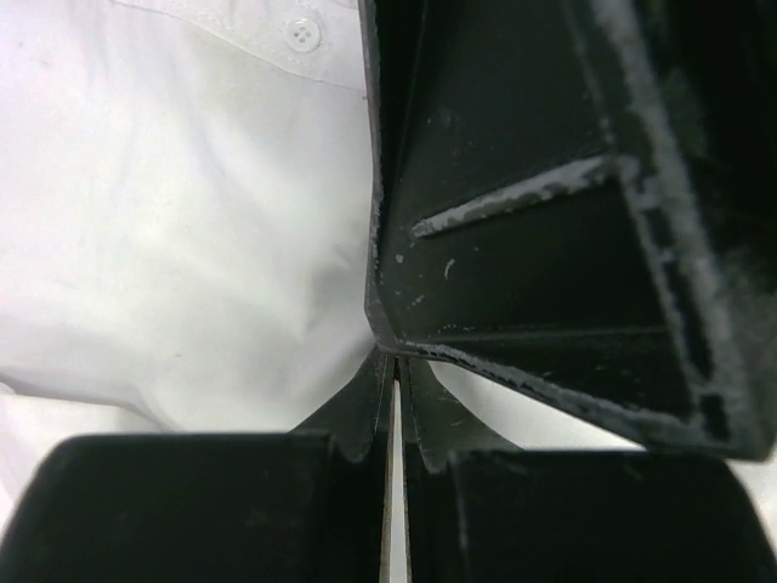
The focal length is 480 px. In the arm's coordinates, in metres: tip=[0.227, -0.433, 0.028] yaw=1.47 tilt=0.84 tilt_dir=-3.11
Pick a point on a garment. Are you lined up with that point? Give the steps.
Garment: at (187, 163)
Where the gripper would land if it went straight down: (399, 351)
Gap right in the picture ~ -0.073 m
Gap up in the picture ~ 0.064 m
Picture right, in the arm's axes = (cos(yaw), sin(yaw)) = (cos(1.47), sin(1.47)) = (0.101, 0.995)
Picture up, in the arm's axes = (-sin(yaw), cos(yaw)) = (-0.995, 0.101)
Move = gap right * picture right + gap up * picture up = -0.073 * (0.101, 0.995) + 0.064 * (-0.995, 0.101) = (-0.071, -0.066) m
New position = tip + move = (0.227, -0.433) + (-0.071, -0.066) = (0.156, -0.499) m
Length of the move = sqrt((-0.071)**2 + (-0.066)**2) = 0.097 m
Lined up (within 0.02 m)? 0.097 >= 0.02, so no
